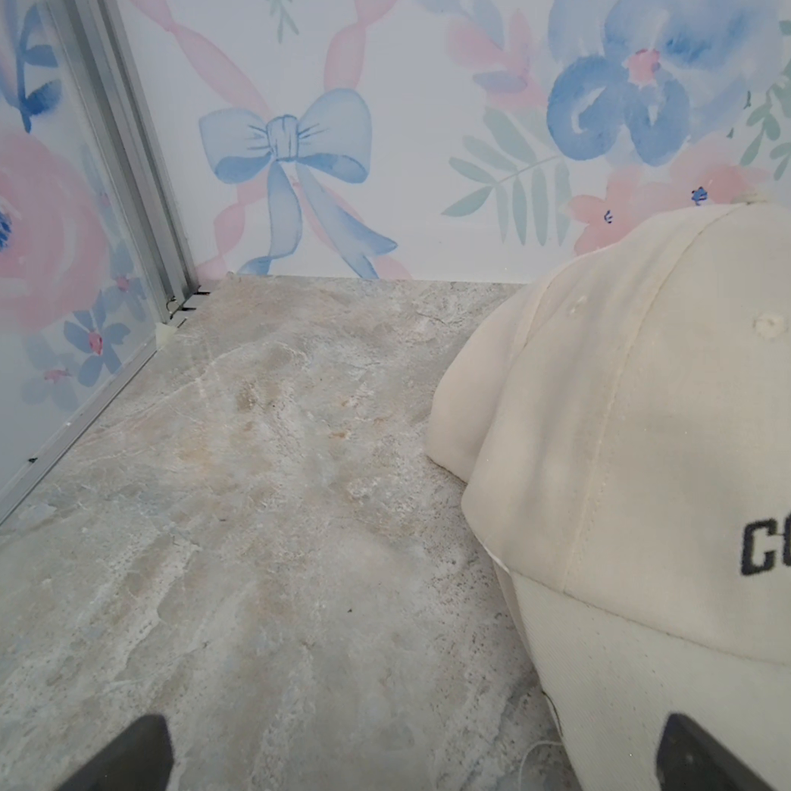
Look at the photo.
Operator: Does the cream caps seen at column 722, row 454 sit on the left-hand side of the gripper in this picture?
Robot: No
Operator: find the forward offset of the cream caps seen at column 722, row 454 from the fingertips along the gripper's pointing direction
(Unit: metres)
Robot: 0.066 m in the pointing direction.
